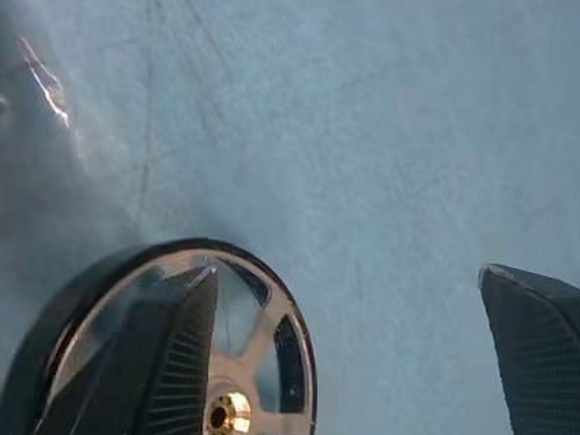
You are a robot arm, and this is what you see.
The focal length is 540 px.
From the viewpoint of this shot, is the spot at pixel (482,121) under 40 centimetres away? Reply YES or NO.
YES

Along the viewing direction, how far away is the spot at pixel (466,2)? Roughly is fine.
23 centimetres

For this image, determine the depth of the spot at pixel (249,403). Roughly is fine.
15 centimetres

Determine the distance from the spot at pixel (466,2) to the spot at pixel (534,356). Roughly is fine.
19 centimetres

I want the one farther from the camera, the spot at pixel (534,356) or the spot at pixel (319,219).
The spot at pixel (319,219)

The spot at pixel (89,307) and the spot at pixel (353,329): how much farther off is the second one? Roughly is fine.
8 centimetres

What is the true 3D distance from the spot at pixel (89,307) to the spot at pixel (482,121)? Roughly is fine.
19 centimetres

